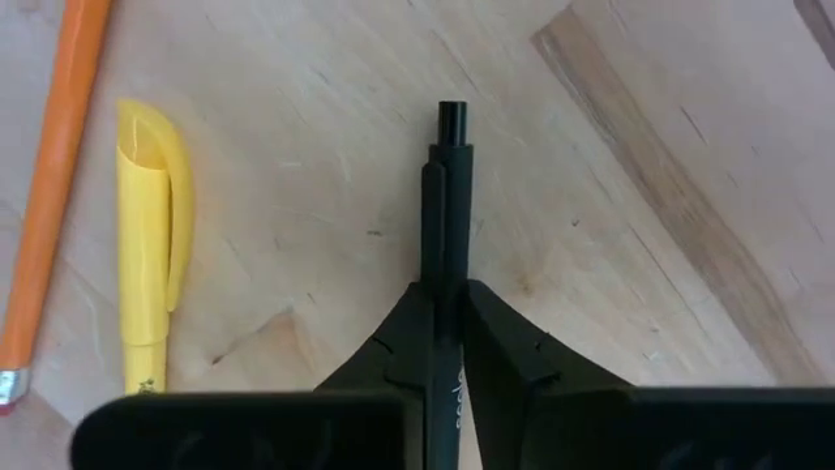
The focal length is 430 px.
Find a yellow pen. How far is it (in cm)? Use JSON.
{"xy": [149, 261], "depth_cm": 9.3}
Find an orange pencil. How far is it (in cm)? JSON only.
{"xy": [54, 196], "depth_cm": 9.0}
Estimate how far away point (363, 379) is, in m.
0.061
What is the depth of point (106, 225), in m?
0.092
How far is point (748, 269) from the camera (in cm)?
8.5
